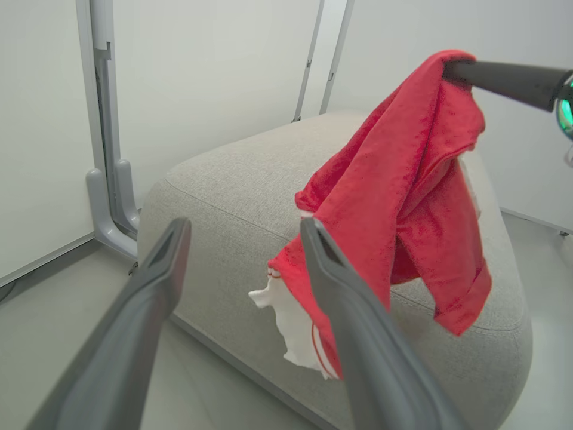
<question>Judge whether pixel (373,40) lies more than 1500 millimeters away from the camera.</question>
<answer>Nope</answer>
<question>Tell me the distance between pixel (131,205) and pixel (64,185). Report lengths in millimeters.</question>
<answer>Around 190 millimeters.</answer>
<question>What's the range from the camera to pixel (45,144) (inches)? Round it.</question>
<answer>That's 19 inches.</answer>
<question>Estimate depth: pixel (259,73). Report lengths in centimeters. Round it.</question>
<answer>It's about 106 centimeters away.</answer>
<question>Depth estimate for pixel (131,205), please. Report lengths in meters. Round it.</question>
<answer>Pixel (131,205) sits about 0.73 meters away.</answer>
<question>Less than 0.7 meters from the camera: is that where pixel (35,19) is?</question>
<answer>Yep</answer>
